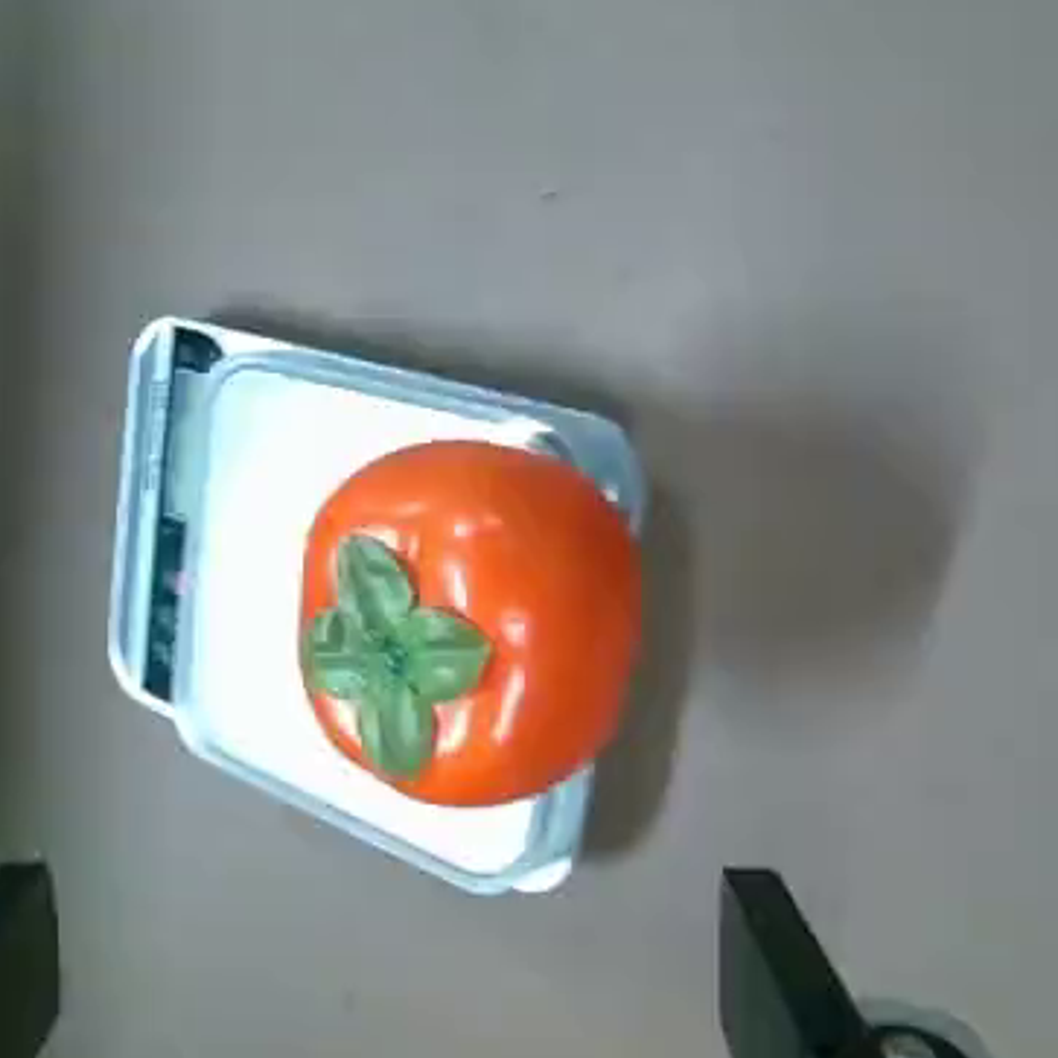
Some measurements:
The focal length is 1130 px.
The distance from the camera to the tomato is 241 millimetres.
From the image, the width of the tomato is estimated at 78 millimetres.
